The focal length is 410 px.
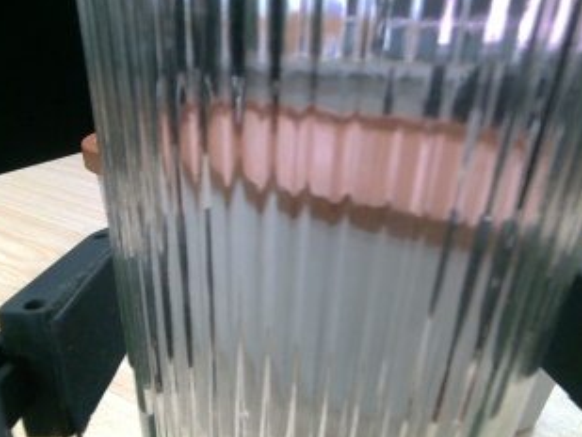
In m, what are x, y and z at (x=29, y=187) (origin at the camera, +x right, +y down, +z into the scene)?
(-0.274, -0.033, 0.421)

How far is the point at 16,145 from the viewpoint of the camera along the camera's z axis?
1.262 metres

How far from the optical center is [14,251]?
29.9 centimetres

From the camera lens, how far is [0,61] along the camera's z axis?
1169 millimetres

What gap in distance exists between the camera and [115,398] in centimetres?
18.7

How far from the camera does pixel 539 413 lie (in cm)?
17.7

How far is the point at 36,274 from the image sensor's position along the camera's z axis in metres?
0.274

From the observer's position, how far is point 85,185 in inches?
17.04

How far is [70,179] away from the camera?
0.446 metres

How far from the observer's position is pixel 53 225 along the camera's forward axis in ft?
1.116
